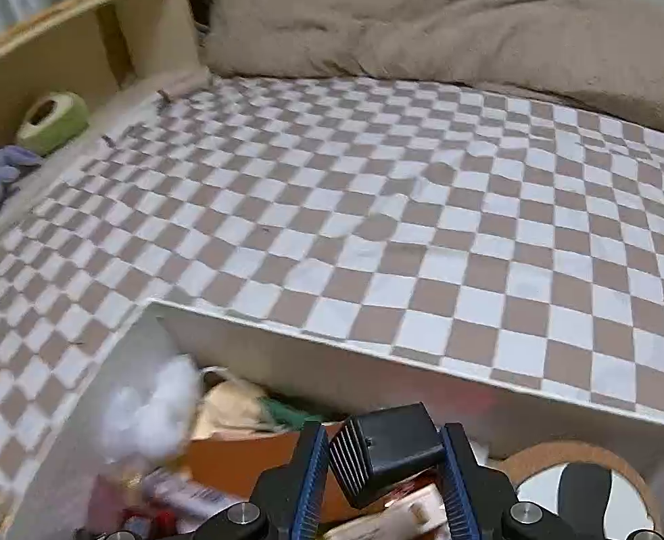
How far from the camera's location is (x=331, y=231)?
0.426 m

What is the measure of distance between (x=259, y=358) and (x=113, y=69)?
1047 millimetres

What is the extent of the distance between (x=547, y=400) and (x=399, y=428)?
3.30 inches

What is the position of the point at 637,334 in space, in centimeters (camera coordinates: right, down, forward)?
(25.4, 4.7, 27.7)

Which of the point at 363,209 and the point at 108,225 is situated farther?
the point at 108,225

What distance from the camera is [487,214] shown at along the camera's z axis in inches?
16.08

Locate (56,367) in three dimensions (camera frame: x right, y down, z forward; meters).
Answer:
(-0.285, 0.086, 0.351)

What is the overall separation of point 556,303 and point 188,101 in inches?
29.62

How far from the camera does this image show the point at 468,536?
67 mm

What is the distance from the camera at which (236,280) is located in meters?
0.399

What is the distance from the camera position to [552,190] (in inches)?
16.84

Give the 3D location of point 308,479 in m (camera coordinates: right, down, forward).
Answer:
(-0.007, 0.049, 0.089)

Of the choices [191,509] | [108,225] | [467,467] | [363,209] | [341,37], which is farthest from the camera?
[341,37]

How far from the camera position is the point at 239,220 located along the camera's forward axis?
1.534 feet

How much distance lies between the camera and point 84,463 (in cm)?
19.5

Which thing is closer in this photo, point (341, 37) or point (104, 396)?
point (104, 396)

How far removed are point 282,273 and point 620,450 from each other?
1.046 ft

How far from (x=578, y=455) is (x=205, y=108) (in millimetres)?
774

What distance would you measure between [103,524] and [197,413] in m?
0.091

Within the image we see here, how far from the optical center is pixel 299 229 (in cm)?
43.9

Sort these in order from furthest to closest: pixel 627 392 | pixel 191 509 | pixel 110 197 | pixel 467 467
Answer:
pixel 110 197
pixel 627 392
pixel 191 509
pixel 467 467

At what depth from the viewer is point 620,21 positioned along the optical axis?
20.88 inches

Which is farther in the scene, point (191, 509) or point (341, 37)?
point (341, 37)
